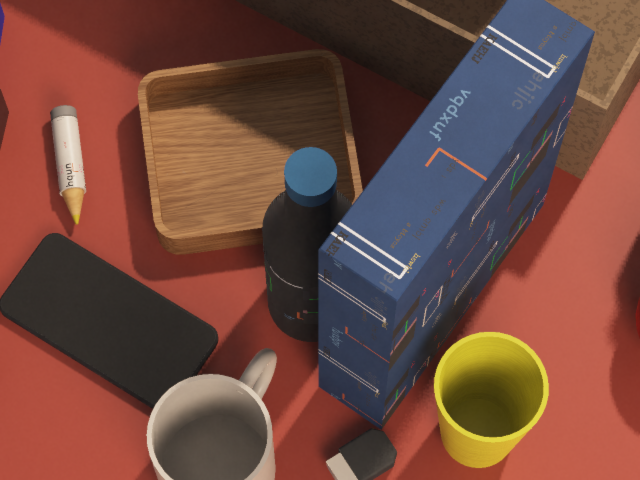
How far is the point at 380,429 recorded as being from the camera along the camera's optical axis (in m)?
1.297

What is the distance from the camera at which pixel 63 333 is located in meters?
1.311

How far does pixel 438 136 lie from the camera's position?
1074 millimetres

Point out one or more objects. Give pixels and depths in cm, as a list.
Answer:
- tray (238,142): 136.4 cm
- bottle (300,240): 116.4 cm

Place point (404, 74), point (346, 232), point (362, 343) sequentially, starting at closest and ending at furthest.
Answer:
point (346, 232), point (362, 343), point (404, 74)

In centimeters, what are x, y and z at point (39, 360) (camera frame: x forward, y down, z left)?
(131.3, 8.1, 18.8)

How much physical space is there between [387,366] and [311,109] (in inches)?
10.83

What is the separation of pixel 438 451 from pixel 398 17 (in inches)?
11.30

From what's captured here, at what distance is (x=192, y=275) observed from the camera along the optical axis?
1.334m

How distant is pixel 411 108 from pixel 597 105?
0.172 m

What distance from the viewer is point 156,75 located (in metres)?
1.351

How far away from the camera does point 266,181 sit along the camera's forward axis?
53.31 inches

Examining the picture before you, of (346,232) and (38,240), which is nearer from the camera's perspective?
(346,232)

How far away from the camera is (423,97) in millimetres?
1379

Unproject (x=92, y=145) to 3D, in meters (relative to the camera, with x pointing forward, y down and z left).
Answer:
(1.367, -0.066, 0.159)

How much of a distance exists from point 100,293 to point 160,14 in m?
0.216

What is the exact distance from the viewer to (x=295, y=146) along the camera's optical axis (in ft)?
4.472

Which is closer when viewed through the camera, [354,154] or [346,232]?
[346,232]
